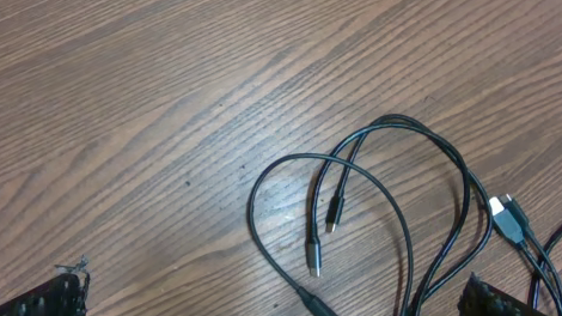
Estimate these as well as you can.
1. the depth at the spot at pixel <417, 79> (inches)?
14.1
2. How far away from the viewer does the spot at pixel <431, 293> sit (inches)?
12.6
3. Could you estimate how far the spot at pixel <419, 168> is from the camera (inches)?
13.4
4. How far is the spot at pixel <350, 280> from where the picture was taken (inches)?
12.5
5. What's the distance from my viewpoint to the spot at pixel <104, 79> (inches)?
12.9
